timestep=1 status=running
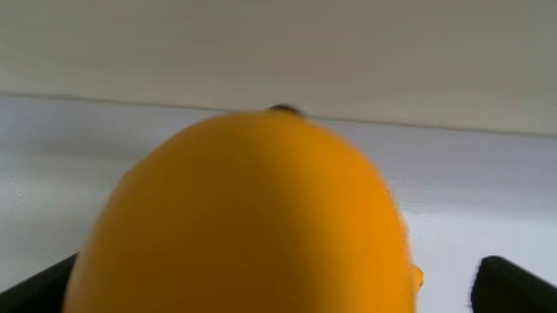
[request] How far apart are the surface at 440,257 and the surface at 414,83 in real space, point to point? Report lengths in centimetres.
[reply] 9 centimetres
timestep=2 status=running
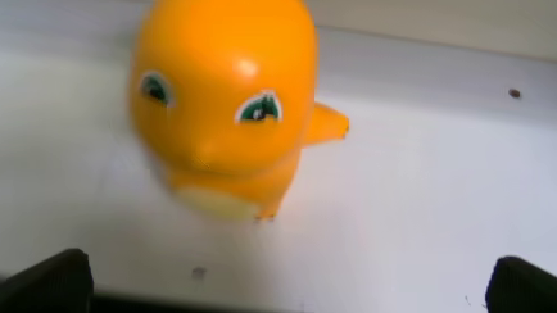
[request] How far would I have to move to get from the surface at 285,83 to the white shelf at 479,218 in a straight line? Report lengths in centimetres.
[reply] 16 centimetres
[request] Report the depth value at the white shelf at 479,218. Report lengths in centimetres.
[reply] 23 centimetres
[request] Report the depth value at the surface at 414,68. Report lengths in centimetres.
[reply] 28 centimetres
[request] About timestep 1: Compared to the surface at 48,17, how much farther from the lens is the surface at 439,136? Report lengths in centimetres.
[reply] 4 centimetres
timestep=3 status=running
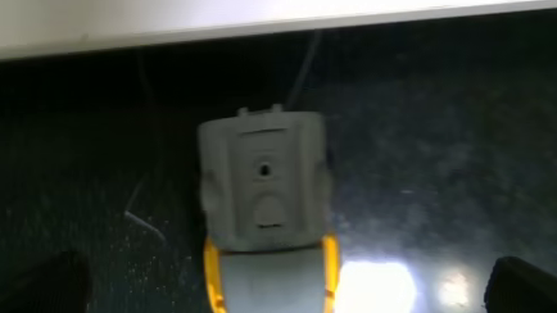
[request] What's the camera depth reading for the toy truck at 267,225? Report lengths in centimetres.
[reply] 14 centimetres
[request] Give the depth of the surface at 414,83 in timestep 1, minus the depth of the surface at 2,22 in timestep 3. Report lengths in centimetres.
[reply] 11 centimetres
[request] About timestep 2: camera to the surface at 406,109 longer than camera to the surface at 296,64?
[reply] yep
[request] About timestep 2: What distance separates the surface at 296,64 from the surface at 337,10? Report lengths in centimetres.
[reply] 16 centimetres
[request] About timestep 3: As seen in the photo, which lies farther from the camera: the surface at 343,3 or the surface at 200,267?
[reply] the surface at 200,267
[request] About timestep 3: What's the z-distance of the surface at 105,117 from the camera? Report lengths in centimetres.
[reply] 21 centimetres
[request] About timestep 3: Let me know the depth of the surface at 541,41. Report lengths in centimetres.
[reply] 23 centimetres
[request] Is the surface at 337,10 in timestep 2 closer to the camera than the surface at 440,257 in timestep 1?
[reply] nope
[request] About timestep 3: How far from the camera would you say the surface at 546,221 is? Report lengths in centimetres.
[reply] 23 centimetres
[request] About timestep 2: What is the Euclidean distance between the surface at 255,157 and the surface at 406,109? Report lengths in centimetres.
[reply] 15 centimetres
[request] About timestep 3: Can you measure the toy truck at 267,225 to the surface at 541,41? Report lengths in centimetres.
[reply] 19 centimetres
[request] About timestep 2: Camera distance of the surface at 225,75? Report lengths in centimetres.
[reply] 12 centimetres
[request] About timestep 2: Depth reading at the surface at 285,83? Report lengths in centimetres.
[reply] 13 centimetres
